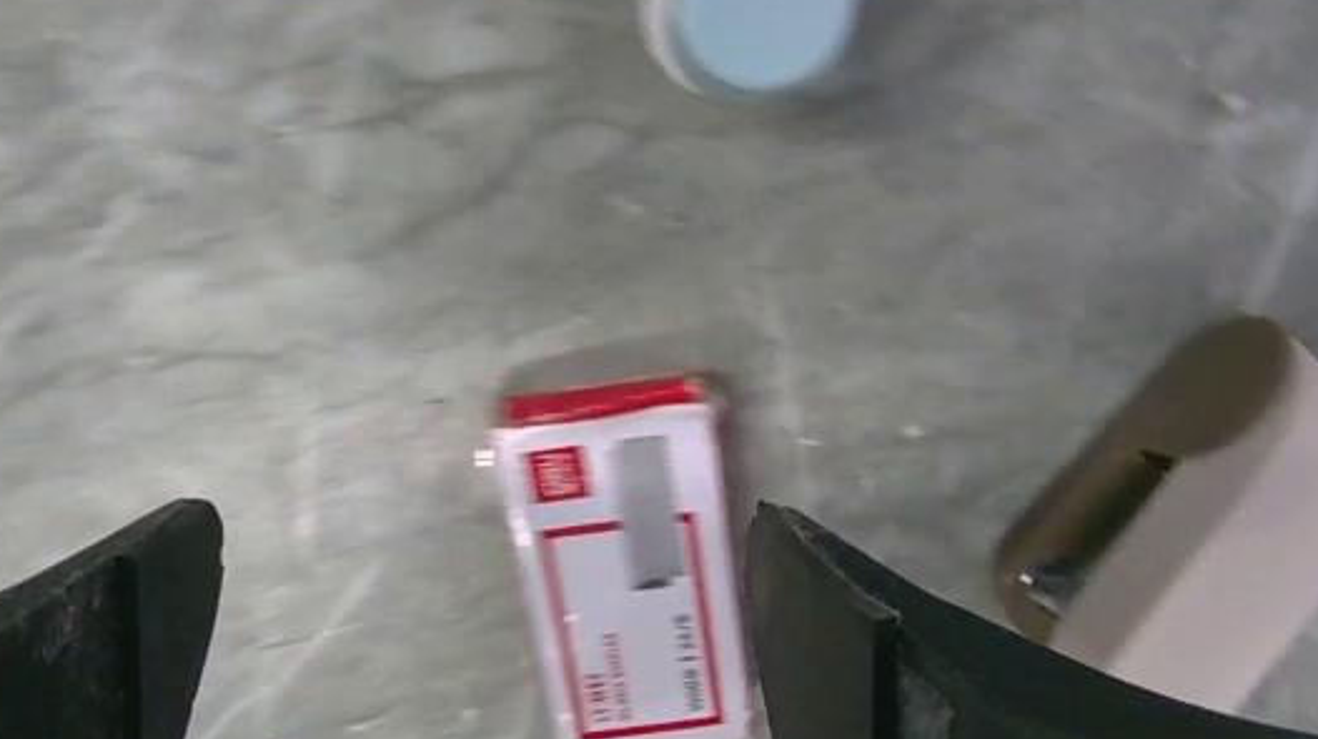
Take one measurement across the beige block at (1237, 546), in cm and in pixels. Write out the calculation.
Physical size ≈ 4.2 cm
Edges: (1097, 434), (1316, 609)
Apparent size = √((1316 − 1097)² + (609 − 434)²) = 280 px
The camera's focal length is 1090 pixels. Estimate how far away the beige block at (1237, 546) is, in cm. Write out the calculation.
Depth = focal length × physical size ÷ apparent size = 1090 × 4.2 ÷ 280 = 16.4 cm
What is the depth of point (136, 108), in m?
0.184
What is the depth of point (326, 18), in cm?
17.7
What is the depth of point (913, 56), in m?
0.171
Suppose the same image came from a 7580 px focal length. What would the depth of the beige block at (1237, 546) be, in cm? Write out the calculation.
Depth = focal length × physical size ÷ apparent size = 7580 × 4.2 ÷ 280 = 113.7 cm
